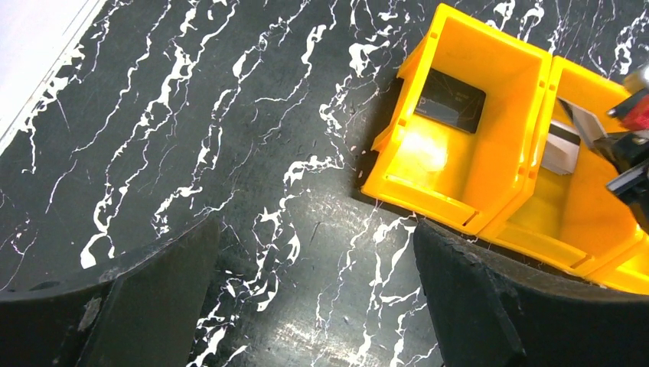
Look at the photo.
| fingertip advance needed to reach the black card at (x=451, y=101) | 22.2 cm |
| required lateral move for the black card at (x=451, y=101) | right |
